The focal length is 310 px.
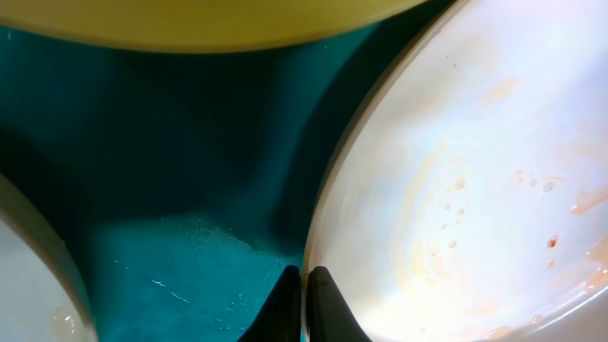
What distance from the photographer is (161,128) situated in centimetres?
7.7

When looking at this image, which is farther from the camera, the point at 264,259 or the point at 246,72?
the point at 264,259

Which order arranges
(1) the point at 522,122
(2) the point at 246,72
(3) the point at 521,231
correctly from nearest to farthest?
(2) the point at 246,72, (1) the point at 522,122, (3) the point at 521,231

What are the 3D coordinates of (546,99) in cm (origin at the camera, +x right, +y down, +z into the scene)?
(7.3, -2.2, 9.3)

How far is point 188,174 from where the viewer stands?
84mm

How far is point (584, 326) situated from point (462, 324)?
68 millimetres

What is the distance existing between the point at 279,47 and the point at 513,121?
74mm

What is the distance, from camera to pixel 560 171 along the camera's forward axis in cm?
10.7

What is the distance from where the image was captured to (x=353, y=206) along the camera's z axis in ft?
0.313

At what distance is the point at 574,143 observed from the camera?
103 mm

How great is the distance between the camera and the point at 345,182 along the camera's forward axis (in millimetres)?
91

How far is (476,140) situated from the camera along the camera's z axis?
0.308ft

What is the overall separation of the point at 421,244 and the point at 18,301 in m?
0.125

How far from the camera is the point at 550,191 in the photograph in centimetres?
11.1

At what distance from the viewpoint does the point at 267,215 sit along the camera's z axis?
0.094m

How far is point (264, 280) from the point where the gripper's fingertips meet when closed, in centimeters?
1.8

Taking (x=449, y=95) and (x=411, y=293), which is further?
(x=411, y=293)

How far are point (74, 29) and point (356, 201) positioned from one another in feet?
0.262

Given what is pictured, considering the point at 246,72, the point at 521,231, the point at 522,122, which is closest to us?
the point at 246,72

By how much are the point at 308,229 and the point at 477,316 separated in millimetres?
99

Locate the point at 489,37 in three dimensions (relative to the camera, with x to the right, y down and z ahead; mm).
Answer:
(48, -35, 80)

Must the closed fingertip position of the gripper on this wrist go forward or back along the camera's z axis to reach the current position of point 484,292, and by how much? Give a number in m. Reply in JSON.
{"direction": "forward", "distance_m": 0.036}

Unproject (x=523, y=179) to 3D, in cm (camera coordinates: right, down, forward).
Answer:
(7.5, 0.2, 10.5)

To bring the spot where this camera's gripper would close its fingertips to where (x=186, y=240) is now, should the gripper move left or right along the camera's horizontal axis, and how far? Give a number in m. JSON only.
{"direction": "left", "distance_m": 0.035}

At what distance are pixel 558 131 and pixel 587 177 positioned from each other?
0.029 meters

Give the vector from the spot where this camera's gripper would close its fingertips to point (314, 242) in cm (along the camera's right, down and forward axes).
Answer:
(0.4, -1.1, 0.3)

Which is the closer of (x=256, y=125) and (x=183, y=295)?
(x=256, y=125)
